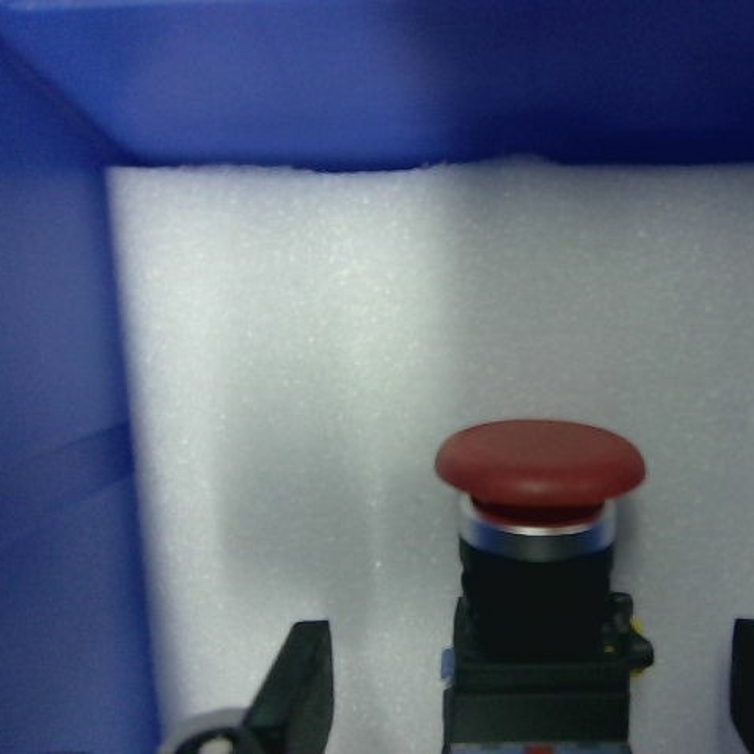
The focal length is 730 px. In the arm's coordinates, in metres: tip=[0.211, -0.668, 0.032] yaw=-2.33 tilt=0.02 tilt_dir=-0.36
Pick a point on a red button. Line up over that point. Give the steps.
Red button: pixel (530, 464)
Going straight down, the gripper lands at: (539, 641)
Gap right in the picture ≈ -0.002 m
Gap up in the picture ≈ 0.046 m
Picture right, in the arm's axes = (cos(yaw), sin(yaw)) = (cos(-2.33), sin(-2.33)) = (-0.688, -0.725)
Picture up, in the arm's axes = (-sin(yaw), cos(yaw)) = (0.725, -0.688)
Move = gap right × picture right + gap up × picture up = -0.002 × (-0.688, -0.725) + 0.046 × (0.725, -0.688) = (0.035, -0.030) m
Goal = tip + move = (0.211, -0.668) + (0.035, -0.030) = (0.246, -0.698) m
Distance to move = √(0.035² + (-0.030)²) = 0.046 m
Already lined up (within 0.02 m)? 0.046 ≥ 0.02, so no
